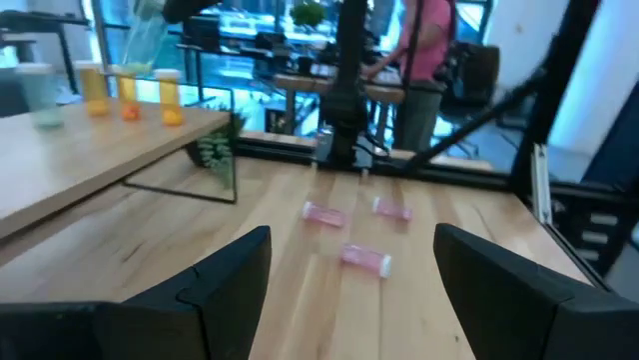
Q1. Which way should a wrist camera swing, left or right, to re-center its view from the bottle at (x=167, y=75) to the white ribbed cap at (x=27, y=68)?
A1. left

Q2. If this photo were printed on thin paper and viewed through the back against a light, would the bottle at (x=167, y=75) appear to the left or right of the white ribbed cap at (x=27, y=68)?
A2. left

